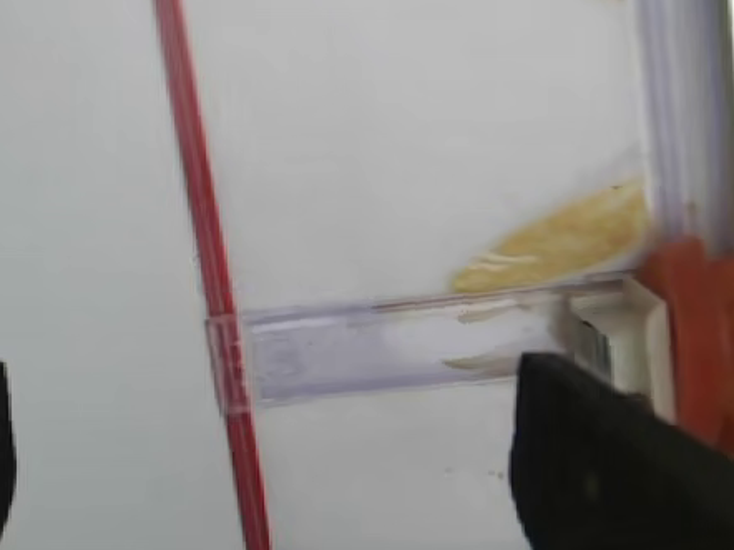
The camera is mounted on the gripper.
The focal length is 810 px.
### How far do the arm's fingertips sit from the tomato slices at (721, 349)? Reply in plain English.
The gap is 18.5cm.

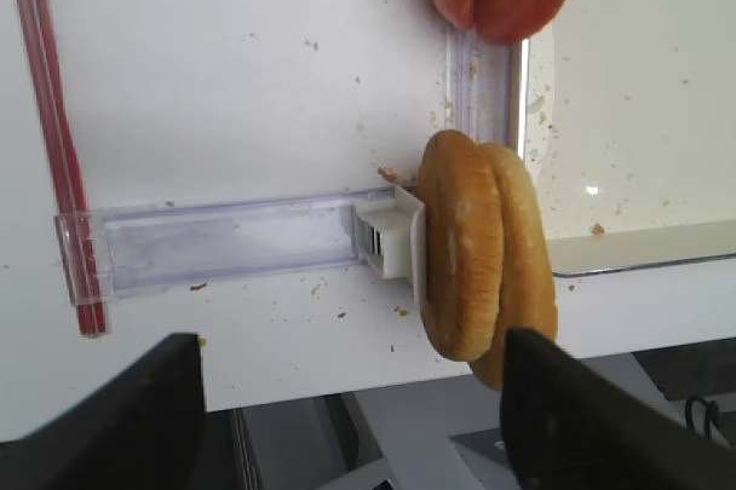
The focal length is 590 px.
### How far do the arm's fingertips sit from the flat cream-faced bun halves? Reply in plain English.
The gap is 7.9cm.

